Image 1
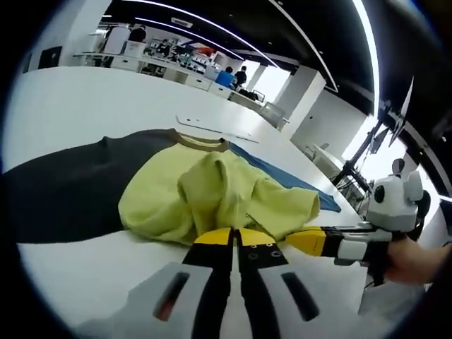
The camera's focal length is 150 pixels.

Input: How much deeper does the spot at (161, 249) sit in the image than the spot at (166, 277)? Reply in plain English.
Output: Depth difference is 6.2 centimetres.
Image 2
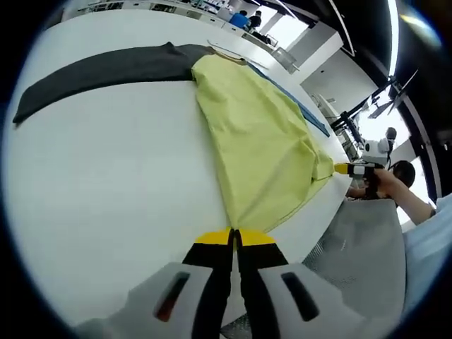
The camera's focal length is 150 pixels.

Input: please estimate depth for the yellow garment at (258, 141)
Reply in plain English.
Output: The camera is 20.0 centimetres from the yellow garment at (258, 141).
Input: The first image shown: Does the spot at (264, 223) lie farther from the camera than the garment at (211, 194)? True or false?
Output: True
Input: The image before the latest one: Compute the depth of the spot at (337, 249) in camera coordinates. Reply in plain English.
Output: I'd say 11.0 centimetres.
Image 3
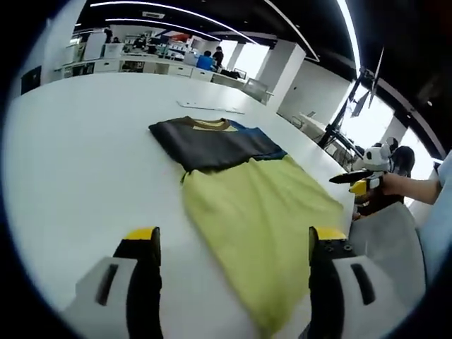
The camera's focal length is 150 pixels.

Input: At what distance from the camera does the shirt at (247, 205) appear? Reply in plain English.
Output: 21.4 centimetres, roughly.
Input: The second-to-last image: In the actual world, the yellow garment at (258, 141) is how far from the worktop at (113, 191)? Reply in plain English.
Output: The distance is about 17.8 centimetres.
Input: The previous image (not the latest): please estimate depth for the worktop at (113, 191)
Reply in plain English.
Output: It's roughly 8.6 centimetres from the lens.
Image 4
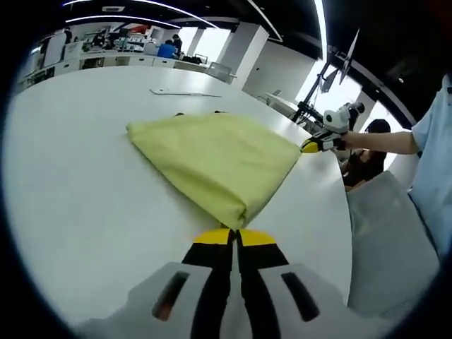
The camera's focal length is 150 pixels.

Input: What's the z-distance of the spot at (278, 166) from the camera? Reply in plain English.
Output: Its depth is about 25.9 centimetres.
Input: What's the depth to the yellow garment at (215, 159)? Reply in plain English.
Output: 20.0 centimetres from the camera.
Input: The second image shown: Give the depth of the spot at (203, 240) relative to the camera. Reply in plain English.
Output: It's roughly 9.0 centimetres from the lens.
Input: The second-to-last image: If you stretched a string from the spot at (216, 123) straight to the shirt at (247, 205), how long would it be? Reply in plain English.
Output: About 27.6 centimetres.
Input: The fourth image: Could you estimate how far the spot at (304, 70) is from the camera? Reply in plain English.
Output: Estimated at 369.0 centimetres.
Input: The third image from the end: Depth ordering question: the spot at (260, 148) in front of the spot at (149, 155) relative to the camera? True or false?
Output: False
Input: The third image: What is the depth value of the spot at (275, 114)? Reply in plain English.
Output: 92.2 centimetres.
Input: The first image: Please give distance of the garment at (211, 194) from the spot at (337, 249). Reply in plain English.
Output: Just about 14.6 centimetres.
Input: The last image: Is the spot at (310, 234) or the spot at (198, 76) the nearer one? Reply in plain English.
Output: The spot at (310, 234) is closer to the camera.
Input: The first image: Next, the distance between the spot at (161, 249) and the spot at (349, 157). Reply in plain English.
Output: roughly 500.0 centimetres
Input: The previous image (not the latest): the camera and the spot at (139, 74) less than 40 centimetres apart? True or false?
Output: False
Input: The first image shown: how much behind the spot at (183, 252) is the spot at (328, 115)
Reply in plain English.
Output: I'd say 388.2 centimetres.
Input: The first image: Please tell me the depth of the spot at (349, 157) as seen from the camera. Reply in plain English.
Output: 352.0 centimetres or so.
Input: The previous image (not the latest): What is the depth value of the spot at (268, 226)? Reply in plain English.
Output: The depth is 19.8 centimetres.
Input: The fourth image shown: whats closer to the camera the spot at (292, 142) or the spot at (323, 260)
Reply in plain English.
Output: The spot at (323, 260), I think.
